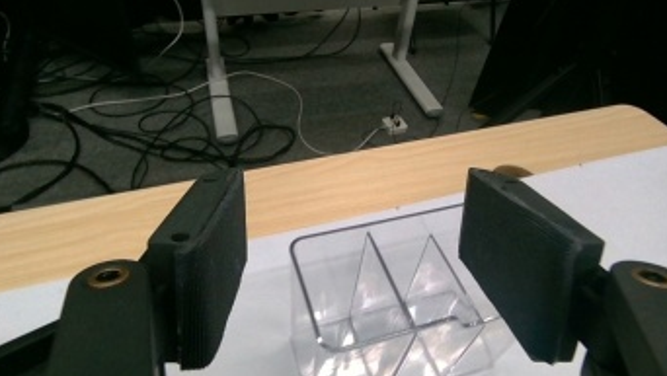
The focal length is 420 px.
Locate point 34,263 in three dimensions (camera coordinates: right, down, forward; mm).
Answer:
(-235, 60, 326)

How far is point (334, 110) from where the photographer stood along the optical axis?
1504mm

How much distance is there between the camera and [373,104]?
1.543 m

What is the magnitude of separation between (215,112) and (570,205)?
4.051 ft

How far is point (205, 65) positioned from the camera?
1.666 m

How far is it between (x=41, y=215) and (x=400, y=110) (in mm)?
1301

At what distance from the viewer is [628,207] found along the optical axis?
37.9cm

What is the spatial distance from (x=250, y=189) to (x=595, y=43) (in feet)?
3.662

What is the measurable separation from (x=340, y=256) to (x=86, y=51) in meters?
1.560

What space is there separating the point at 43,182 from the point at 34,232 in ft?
3.417

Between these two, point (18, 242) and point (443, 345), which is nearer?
point (443, 345)

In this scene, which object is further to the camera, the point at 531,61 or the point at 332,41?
the point at 332,41

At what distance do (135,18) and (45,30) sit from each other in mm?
368

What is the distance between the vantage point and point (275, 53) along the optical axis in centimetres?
173.9

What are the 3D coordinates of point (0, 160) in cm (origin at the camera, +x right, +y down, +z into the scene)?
(-98.6, -8.1, 123.2)

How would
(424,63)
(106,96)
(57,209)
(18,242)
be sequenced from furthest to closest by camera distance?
(424,63), (106,96), (57,209), (18,242)

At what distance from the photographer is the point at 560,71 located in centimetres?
123.0

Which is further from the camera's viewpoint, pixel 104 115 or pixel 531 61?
pixel 104 115

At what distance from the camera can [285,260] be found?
0.320 m

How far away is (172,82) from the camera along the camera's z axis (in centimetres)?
157.0

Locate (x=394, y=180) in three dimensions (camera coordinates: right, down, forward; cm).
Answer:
(6.0, -0.8, 41.8)

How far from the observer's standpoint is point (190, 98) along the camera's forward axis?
151.1cm

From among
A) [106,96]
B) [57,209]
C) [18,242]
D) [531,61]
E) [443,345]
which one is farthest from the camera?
[106,96]
